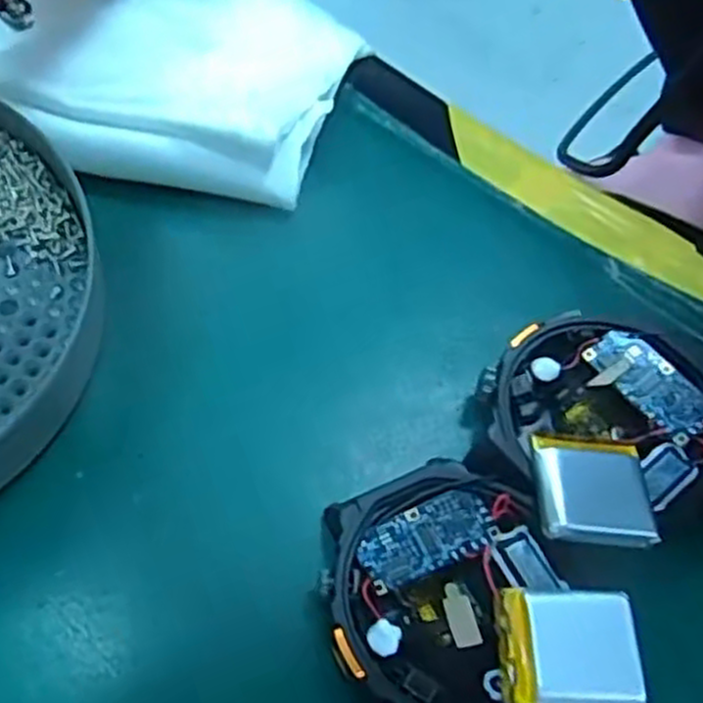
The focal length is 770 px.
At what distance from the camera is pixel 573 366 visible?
0.178 m

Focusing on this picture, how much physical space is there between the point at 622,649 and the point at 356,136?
0.145 m

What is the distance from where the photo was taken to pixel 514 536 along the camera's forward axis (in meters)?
0.153

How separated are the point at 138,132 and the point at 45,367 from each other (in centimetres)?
6.5

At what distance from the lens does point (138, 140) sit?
18.8cm

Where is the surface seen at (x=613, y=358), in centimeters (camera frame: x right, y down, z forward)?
(5.6, 0.3, 17.8)

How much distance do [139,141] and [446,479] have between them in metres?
0.108

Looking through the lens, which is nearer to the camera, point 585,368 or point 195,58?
point 585,368

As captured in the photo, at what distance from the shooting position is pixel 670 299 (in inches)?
7.93

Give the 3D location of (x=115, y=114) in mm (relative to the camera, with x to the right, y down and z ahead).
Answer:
(-57, -56, 187)

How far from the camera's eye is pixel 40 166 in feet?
0.582

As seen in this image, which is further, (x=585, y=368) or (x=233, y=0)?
(x=233, y=0)

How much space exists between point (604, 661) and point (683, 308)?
0.321 feet

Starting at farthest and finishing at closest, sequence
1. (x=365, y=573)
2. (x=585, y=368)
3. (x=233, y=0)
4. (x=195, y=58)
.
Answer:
(x=233, y=0) > (x=195, y=58) > (x=585, y=368) > (x=365, y=573)

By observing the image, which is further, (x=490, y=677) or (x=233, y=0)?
(x=233, y=0)

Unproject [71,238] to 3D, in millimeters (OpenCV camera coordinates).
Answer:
(-63, -25, 171)

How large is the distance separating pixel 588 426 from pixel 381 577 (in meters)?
0.061

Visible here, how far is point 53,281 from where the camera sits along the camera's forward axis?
0.548 feet

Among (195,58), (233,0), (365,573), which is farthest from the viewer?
(233,0)

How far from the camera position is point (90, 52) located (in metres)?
0.201

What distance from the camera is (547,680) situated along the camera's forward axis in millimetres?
132

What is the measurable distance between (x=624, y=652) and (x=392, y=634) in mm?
40

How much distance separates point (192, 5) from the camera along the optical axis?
22.3 cm
